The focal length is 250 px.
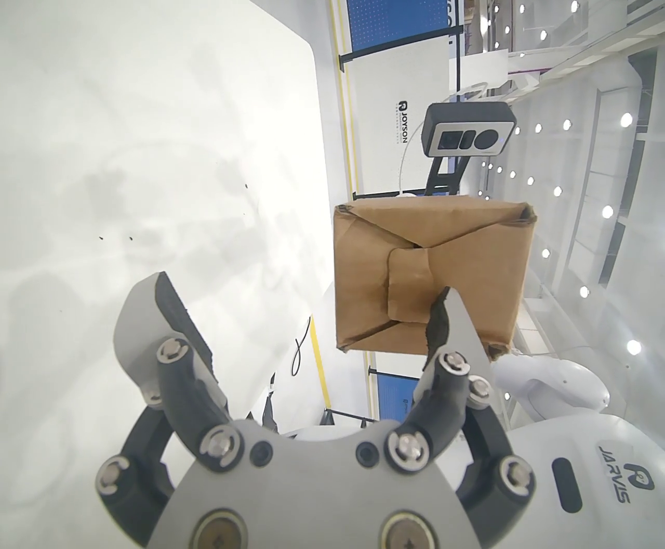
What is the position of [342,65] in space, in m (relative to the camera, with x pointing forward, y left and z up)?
(2.469, -0.253, 2.201)

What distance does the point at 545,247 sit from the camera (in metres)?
5.307

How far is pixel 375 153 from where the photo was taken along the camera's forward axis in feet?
9.127

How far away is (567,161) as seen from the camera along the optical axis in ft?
14.689

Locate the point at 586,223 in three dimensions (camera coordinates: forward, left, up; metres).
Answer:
(4.178, -4.894, 1.016)

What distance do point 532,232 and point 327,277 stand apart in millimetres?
633

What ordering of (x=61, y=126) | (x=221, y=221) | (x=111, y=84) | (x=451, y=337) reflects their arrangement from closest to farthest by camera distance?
(x=451, y=337), (x=61, y=126), (x=111, y=84), (x=221, y=221)

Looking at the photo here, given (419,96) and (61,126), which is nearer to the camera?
(61,126)

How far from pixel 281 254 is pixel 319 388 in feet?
6.675

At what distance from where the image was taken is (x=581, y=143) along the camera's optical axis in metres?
4.099

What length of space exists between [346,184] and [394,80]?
1109mm

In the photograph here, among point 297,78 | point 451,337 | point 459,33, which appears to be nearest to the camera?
point 451,337

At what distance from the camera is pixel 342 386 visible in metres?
2.861

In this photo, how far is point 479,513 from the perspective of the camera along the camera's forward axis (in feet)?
0.172

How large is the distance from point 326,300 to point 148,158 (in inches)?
84.35

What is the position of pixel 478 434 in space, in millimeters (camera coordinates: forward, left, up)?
(70, -47, -46)

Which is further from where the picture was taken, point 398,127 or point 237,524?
point 398,127

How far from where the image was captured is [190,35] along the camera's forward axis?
25.8 cm

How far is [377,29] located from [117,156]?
10.414ft

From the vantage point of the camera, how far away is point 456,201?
0.394 ft

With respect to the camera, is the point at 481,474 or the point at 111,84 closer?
the point at 481,474

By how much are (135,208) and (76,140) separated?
6.6 centimetres

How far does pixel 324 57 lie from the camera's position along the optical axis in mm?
2158
